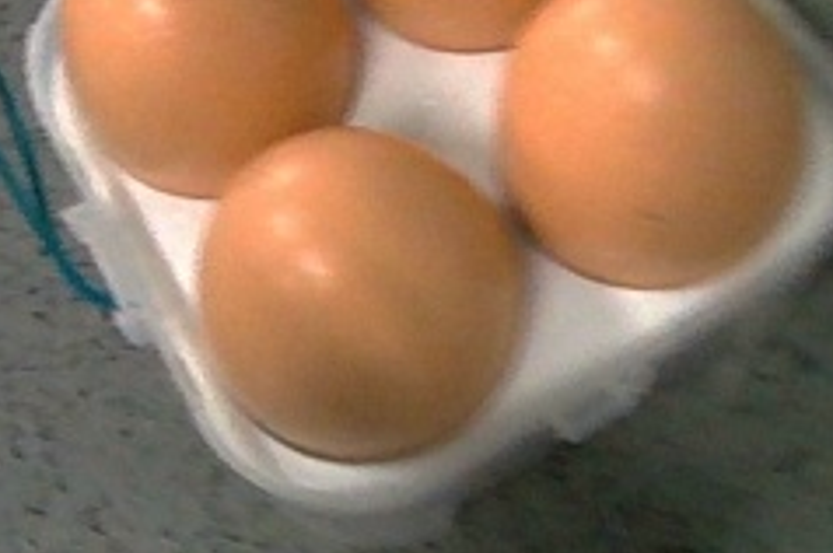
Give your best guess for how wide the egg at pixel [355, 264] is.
approximately 4.1 centimetres
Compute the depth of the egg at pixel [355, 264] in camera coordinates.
approximately 16.7 centimetres
